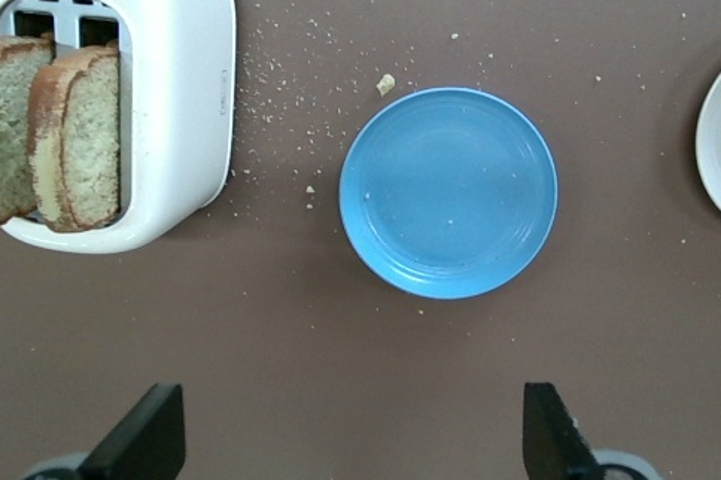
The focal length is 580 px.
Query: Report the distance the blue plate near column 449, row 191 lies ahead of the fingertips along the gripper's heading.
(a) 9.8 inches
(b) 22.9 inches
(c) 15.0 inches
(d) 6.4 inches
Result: c
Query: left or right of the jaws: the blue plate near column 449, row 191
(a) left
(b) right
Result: b
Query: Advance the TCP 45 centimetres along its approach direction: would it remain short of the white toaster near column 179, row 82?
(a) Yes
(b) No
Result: b
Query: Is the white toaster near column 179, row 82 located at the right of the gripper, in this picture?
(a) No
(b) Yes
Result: a
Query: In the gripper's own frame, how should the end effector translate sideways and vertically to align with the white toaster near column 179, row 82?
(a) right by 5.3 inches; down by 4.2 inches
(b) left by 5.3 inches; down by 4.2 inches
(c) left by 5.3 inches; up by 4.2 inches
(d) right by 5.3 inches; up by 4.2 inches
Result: c
